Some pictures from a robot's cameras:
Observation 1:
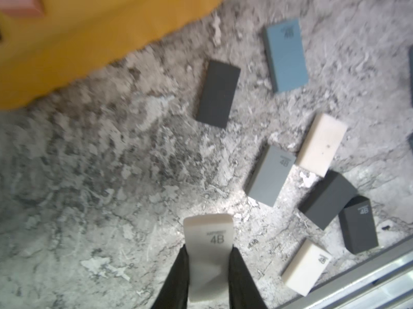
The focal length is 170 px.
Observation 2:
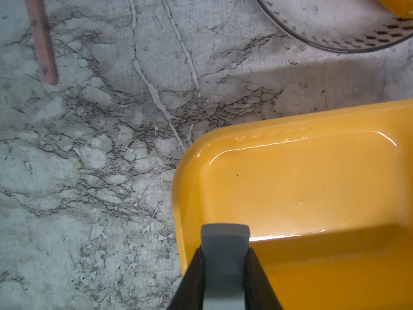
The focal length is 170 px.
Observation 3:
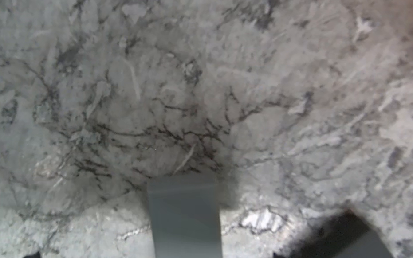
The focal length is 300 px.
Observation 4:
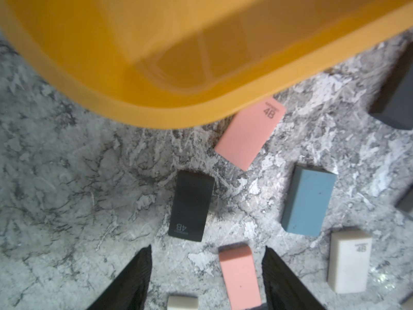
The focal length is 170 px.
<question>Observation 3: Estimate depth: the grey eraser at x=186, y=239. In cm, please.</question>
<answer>around 10.6cm</answer>
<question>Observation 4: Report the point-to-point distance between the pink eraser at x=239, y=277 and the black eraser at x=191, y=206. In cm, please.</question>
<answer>around 6.4cm</answer>
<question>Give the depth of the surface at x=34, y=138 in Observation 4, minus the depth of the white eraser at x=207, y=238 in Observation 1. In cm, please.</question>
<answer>3.4cm</answer>
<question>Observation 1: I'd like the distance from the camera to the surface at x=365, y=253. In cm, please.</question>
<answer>around 16.5cm</answer>
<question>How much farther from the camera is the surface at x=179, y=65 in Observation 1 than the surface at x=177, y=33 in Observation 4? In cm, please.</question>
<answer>3.4cm</answer>
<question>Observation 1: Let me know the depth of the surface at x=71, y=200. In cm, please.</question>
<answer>around 14.5cm</answer>
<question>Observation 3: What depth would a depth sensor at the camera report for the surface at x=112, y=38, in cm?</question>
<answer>around 9.3cm</answer>
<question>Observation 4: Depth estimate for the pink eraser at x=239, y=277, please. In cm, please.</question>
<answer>around 12.8cm</answer>
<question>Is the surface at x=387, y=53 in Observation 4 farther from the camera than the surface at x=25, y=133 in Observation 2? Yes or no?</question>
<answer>no</answer>
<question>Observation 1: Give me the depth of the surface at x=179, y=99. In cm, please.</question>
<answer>around 13.9cm</answer>
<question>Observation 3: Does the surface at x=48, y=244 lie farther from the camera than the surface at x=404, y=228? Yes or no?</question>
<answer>no</answer>
